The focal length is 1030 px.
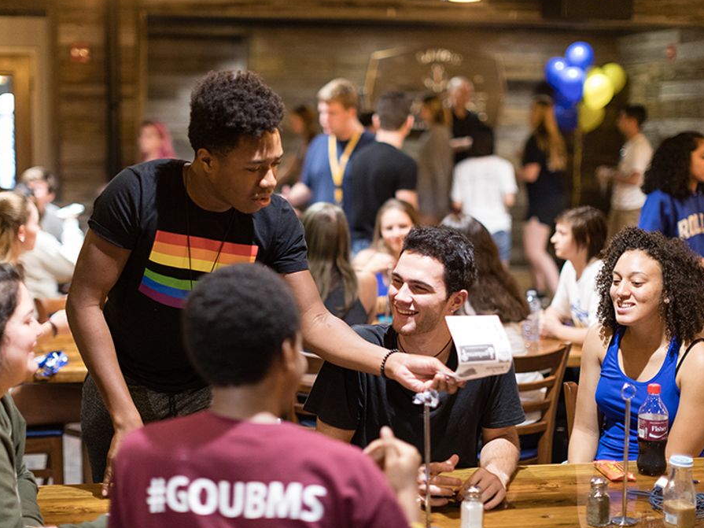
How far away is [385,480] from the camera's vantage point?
4.42 feet

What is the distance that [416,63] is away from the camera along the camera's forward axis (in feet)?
31.6

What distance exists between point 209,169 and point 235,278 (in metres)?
1.03

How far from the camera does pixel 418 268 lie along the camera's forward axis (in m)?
2.71

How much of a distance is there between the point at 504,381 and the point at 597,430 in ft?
1.66

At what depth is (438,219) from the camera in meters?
8.81

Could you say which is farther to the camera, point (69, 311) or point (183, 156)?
point (183, 156)

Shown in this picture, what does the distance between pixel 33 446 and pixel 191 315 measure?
8.68 feet

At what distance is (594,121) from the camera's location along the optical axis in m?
10.2

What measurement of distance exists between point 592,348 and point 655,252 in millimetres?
347

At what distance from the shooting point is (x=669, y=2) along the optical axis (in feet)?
30.4

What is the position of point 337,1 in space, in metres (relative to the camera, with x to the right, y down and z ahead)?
(-0.12, -2.24, 8.78)

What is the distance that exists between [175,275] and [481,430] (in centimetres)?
92

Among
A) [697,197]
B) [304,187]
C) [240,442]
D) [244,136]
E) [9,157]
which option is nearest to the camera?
[240,442]

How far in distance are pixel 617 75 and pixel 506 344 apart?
28.0 ft

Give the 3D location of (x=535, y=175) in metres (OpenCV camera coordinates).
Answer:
(1.56, -0.75, 8.78)

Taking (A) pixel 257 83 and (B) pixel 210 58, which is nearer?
(A) pixel 257 83

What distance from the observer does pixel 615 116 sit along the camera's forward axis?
10566mm

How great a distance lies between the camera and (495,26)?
967 cm

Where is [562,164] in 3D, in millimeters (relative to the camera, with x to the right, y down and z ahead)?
(1804, -851, 8869)

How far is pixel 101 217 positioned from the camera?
2.37m

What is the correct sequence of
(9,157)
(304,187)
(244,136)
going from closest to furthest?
1. (244,136)
2. (304,187)
3. (9,157)
